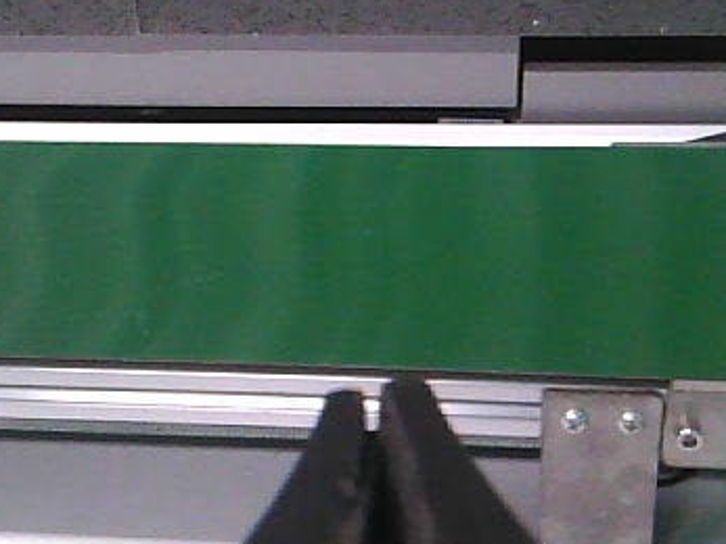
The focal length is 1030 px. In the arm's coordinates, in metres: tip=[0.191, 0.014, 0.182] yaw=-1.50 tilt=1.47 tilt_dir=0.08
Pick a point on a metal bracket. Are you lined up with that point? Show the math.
Metal bracket: pixel (599, 432)
Where the gripper would land if it went straight down: below the picture
Error right in the picture ≈ 0.058 m
Error up in the picture ≈ 0.142 m
Picture right, in the arm's axes = (cos(yaw), sin(yaw)) = (cos(-1.50), sin(-1.50)) = (0.071, -0.997)
Picture up, in the arm's axes = (-sin(yaw), cos(yaw)) = (0.997, 0.071)
Move = error right · picture right + error up · picture up = 0.058 · (0.071, -0.997) + 0.142 · (0.997, 0.071) = (0.146, -0.048) m
Goal = tip + move = (0.191, 0.014) + (0.146, -0.048) = (0.337, -0.034) m
Distance to move = √(0.146² + (-0.048)²) = 0.154 m
Lined up (within 0.02 m)? 0.154 ≥ 0.02, so no
